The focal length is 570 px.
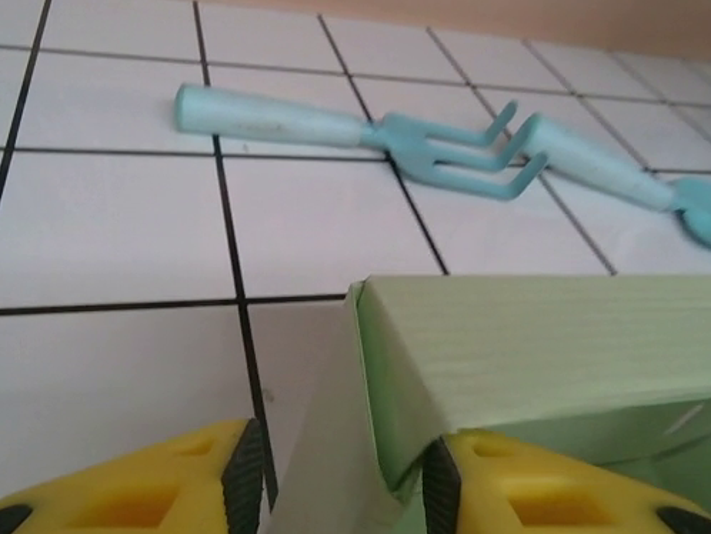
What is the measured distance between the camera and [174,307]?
0.222m

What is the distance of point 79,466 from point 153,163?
0.511 feet

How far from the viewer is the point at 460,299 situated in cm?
11.3

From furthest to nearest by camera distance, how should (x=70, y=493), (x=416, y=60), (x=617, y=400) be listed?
(x=416, y=60) → (x=617, y=400) → (x=70, y=493)

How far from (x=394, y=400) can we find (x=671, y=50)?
0.671 m

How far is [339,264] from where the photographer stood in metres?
0.261

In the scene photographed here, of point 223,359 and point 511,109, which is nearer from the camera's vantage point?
point 223,359

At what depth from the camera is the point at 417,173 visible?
31.7 cm

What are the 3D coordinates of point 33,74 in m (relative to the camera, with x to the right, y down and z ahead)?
(-0.182, -0.108, 0.305)

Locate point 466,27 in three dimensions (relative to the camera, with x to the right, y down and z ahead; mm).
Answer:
(103, -222, 516)

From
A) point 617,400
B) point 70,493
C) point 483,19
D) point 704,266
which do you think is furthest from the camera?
point 483,19

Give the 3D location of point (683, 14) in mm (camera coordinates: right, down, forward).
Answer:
(345, -265, 589)

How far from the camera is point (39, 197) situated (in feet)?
0.799

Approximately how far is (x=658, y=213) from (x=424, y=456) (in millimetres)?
333

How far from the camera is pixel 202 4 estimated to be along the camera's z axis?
0.416 m

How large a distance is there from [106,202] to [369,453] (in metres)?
0.202

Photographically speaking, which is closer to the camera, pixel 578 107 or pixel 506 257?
pixel 506 257

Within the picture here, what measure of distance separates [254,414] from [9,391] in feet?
0.267

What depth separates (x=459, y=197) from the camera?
321 millimetres

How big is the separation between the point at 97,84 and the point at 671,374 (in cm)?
31.8

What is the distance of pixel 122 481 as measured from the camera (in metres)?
0.071

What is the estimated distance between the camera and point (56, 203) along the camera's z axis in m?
0.244

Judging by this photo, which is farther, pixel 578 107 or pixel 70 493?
pixel 578 107
